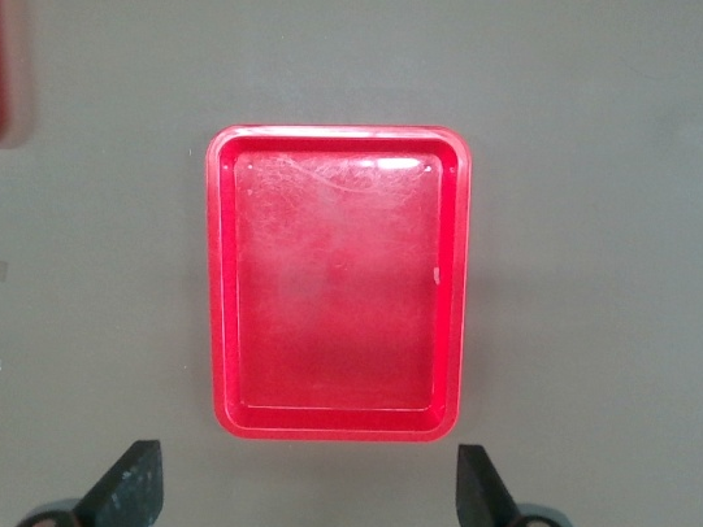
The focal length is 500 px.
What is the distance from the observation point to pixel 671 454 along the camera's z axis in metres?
0.570

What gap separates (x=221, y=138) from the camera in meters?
0.499

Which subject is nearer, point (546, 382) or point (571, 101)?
point (571, 101)

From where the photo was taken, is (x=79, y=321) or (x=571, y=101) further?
(x=79, y=321)

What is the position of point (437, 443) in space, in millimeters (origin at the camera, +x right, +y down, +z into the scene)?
(98, 206, 572)

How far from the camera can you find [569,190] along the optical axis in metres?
0.530

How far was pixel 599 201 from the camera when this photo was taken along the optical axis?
53.1 cm

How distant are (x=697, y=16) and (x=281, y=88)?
0.423 metres

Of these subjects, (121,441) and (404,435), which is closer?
(404,435)

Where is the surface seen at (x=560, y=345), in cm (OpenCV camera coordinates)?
(23.1, 9.1, 55.4)

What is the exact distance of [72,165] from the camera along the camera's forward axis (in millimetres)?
535

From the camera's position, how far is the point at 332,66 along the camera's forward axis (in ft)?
1.694

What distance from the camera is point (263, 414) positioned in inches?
21.96

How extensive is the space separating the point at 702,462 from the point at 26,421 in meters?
0.784

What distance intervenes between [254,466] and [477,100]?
476 millimetres

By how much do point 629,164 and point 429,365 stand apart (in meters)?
0.299

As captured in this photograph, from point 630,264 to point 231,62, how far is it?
1.548 ft

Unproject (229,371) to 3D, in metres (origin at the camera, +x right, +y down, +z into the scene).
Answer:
(-0.133, 0.118, 0.543)

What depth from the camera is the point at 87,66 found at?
1.706 feet

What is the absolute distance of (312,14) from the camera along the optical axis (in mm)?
509

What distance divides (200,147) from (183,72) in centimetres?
7.8
